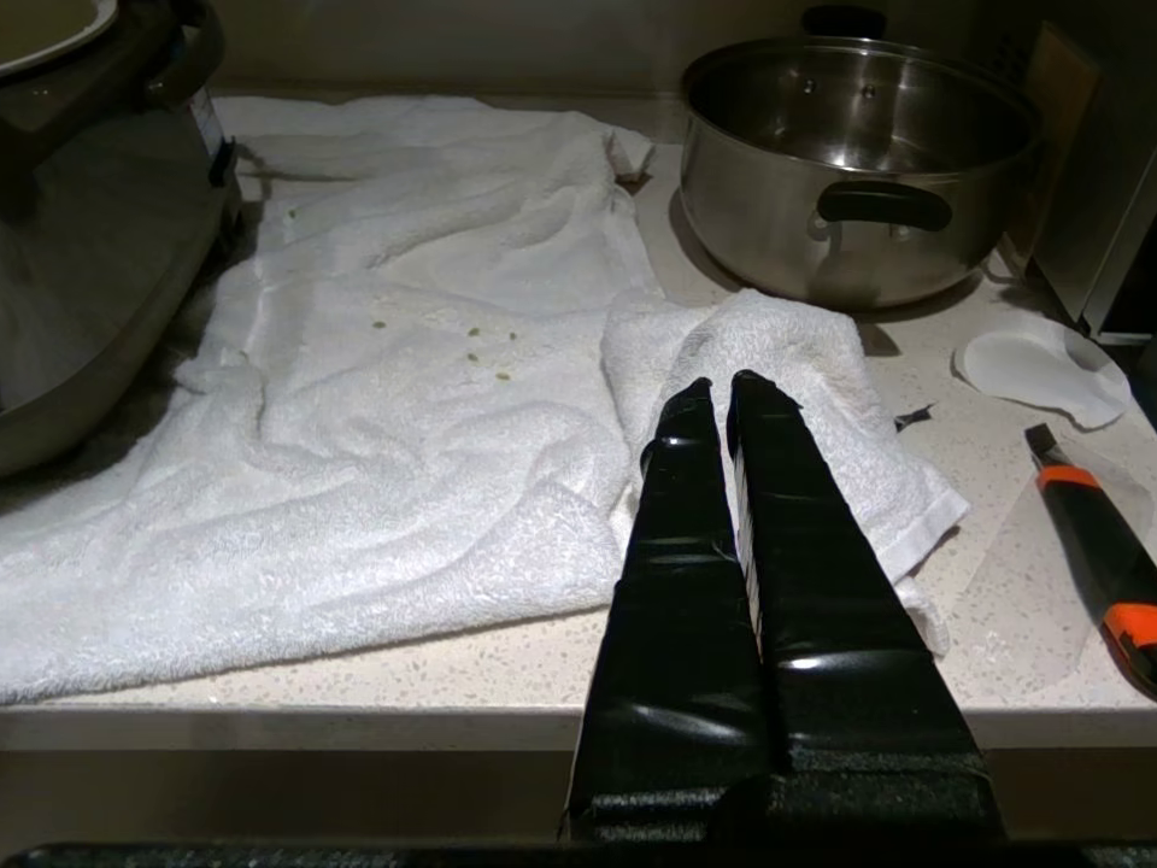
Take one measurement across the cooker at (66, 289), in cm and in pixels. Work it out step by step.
True size ≈ 19.6 cm
Edge pixels: (66, 56), (66, 449)
Apparent size = 449 - 56 = 393 px
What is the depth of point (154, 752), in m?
0.348
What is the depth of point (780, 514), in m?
0.097
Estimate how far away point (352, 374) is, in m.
0.460
